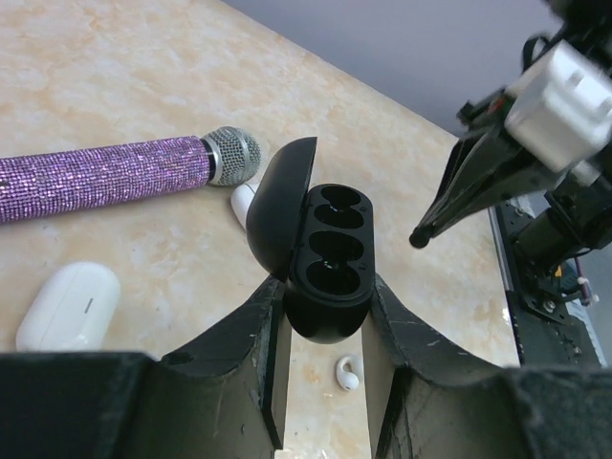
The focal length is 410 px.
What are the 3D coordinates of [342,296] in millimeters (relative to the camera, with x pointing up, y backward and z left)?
(-17, -105, -9)

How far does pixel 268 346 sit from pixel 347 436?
0.663ft

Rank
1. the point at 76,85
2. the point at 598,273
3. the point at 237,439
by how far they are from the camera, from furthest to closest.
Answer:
the point at 598,273, the point at 76,85, the point at 237,439

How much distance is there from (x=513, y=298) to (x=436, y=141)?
0.963 ft

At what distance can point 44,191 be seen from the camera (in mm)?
257

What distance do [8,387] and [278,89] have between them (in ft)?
1.750

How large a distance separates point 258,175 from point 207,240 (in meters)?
0.103

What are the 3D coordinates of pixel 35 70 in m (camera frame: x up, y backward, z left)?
(0.138, -0.366, 0.234)

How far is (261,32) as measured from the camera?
0.621 metres

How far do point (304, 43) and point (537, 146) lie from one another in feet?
1.904

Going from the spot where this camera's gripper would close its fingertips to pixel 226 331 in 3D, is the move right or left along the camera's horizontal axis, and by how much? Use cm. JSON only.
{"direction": "left", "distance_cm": 2.5}

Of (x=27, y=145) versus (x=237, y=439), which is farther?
(x=27, y=145)

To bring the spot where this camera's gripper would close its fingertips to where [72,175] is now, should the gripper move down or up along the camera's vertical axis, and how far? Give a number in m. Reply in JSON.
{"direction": "up", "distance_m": 0.053}

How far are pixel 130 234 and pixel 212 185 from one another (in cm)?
9.0

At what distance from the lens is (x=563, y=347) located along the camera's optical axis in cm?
42.7

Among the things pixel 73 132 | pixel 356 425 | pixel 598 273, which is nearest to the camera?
pixel 356 425

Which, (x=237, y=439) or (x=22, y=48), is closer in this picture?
(x=237, y=439)

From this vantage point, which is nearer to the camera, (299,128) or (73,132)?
(73,132)

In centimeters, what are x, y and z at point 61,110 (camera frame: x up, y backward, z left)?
(9.8, -34.8, 20.1)

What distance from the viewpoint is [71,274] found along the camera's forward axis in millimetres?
239

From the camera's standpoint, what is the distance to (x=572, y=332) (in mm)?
452

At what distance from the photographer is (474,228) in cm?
51.9

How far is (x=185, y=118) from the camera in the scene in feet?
1.354

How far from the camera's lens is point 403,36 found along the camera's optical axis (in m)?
0.670

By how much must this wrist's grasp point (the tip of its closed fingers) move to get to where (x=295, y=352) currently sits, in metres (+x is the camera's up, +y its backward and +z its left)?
(-0.068, -0.145, 0.014)

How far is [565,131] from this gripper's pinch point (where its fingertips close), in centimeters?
14.1

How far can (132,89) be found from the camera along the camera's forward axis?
0.404 metres
